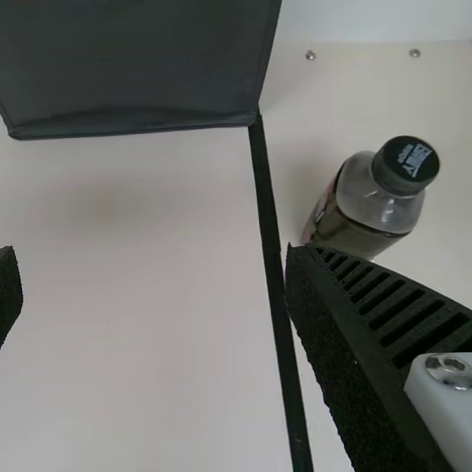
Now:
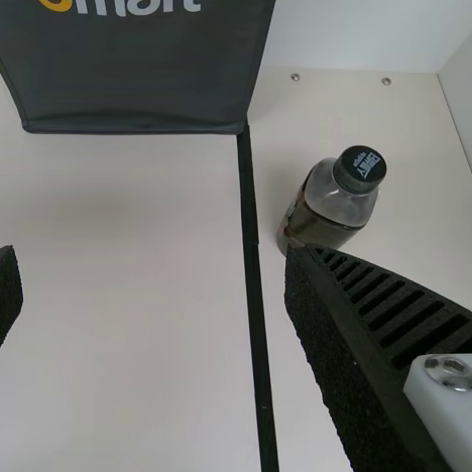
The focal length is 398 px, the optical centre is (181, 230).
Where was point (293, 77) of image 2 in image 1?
[308, 55]
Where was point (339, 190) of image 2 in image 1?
[379, 191]
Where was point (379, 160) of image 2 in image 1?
[430, 153]
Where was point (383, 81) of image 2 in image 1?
[411, 53]
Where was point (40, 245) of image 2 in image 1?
[35, 267]
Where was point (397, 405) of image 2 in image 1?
on the gripper
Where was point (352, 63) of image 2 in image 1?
[374, 35]
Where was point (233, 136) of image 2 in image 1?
[244, 128]
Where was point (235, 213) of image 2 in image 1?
[252, 217]
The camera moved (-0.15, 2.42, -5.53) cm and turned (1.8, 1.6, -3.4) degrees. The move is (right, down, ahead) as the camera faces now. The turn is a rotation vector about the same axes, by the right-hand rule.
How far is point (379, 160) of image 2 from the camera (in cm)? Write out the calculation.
Match in image 1: (430, 153)
Lens distortion: small
With the camera's turn undone = (430, 153) rotated by (-1.8, -1.6, 3.4) degrees = (417, 181)
Parallax in x = 417 - 379 = 38 px
Pixels from centre = 417 - 181 = 236 px
Depth = (focal length * move right - pixels from centre * move ahead) / parallax = (398 * (-0.15) - 236 * (-5.53)) / 38 = (-59.7 - (-1305.08)) / 38 = 1245.38 / 38 = 32.8 cm
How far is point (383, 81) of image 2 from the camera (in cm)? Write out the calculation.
Match in image 1: (411, 53)
Lens distortion: small
With the camera's turn undone = (411, 53) rotated by (-1.8, -1.6, 3.4) degrees = (403, 84)
Parallax in x = 403 - 383 = 20 px
Pixels from centre = 403 - 181 = 222 px
Depth = (focal length * move right - pixels from centre * move ahead) / parallax = (398 * (-0.15) - 222 * (-5.53)) / 20 = (-59.7 - (-1227.66)) / 20 = 1167.96 / 20 = 58.4 cm
